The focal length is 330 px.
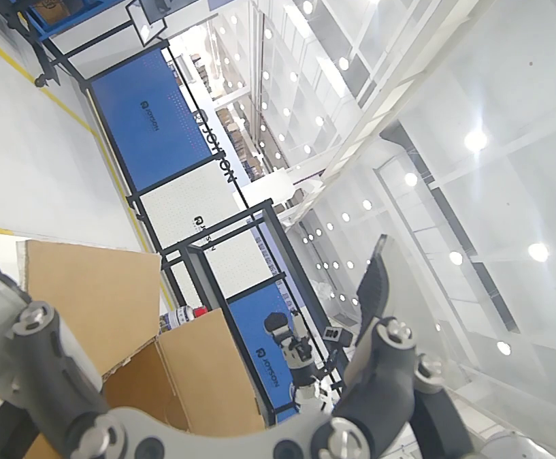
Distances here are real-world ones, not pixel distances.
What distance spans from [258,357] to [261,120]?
17.543 feet

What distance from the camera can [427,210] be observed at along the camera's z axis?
6575 millimetres

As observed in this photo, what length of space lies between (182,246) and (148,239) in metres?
2.371

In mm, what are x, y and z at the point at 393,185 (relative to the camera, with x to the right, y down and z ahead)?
(2331, -897, 7092)

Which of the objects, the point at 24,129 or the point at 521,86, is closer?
the point at 24,129

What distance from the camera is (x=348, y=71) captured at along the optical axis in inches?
243.73

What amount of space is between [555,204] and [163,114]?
545.7cm

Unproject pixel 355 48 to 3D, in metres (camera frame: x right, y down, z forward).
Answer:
(1.306, -3.045, 5.670)

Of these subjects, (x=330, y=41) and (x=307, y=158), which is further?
(x=307, y=158)

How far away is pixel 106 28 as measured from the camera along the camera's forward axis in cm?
301.9

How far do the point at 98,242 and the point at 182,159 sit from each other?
1.454 meters

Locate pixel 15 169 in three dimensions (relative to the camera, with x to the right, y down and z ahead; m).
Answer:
(-1.436, -0.334, 1.557)

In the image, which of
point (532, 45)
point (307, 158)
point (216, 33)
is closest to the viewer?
point (532, 45)

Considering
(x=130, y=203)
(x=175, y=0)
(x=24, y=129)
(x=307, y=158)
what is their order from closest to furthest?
(x=24, y=129)
(x=175, y=0)
(x=130, y=203)
(x=307, y=158)

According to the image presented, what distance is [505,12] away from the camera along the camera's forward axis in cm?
458.9

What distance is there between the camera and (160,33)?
10.588 ft

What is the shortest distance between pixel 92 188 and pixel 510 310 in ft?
21.871

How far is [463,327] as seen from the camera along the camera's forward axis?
689.3 cm

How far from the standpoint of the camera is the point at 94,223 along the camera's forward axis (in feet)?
7.499

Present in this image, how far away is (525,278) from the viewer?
5.684m

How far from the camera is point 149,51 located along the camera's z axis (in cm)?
353.0

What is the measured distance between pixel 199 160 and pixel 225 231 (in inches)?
70.49

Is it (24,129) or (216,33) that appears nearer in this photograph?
(24,129)
